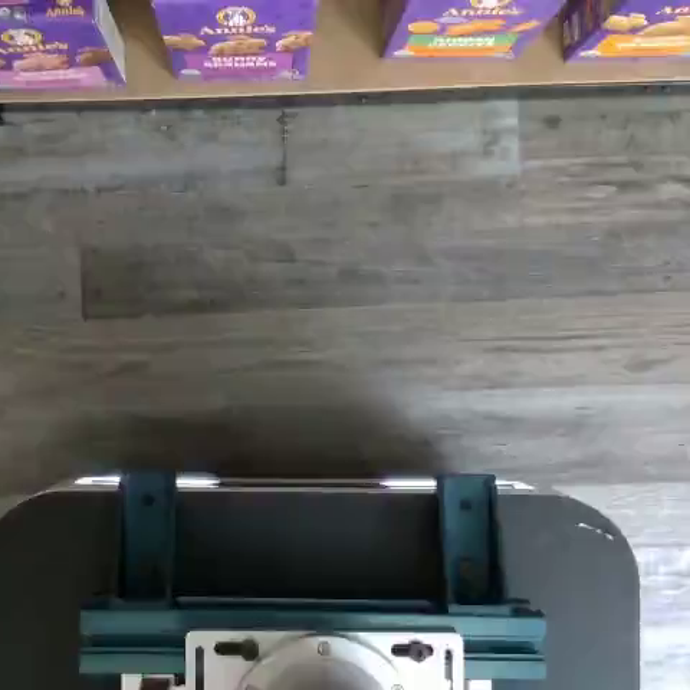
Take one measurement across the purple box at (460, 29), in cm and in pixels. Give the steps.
Actual span ~ 14.1 cm
Opposite edges: (394, 29), (544, 29)
Span in pixels = 544 - 394 = 150 px
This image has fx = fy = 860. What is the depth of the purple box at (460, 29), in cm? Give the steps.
Distance from the camera = focal length * actual span / span in pixels = 860 * 14.1 / 150 = 80.8 cm
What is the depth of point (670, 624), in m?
0.975
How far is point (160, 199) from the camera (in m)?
0.996
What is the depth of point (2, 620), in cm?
64.5
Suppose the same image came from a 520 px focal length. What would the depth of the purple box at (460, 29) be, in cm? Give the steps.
Distance from the camera = focal length * actual span / span in pixels = 520 * 14.1 / 150 = 48.9 cm
